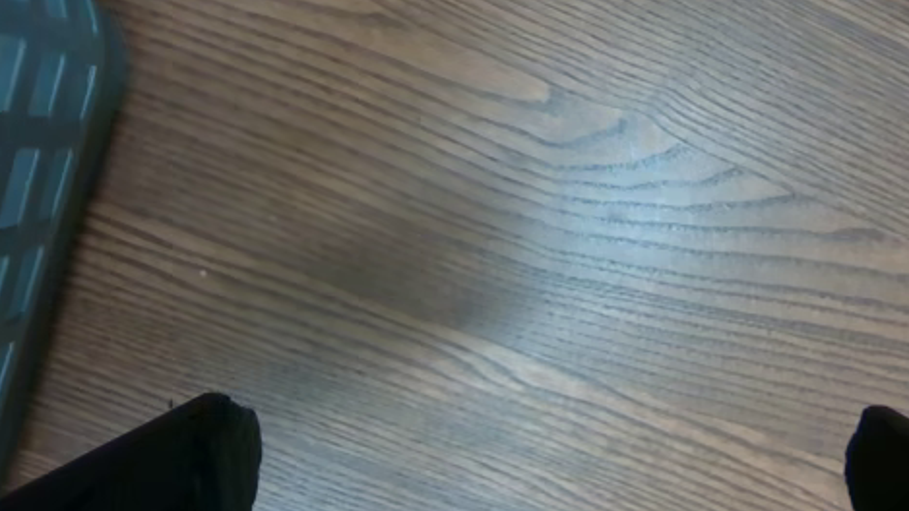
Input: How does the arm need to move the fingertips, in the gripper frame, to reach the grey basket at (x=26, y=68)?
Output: Left by 0.154 m; up by 0.030 m; forward by 0.114 m
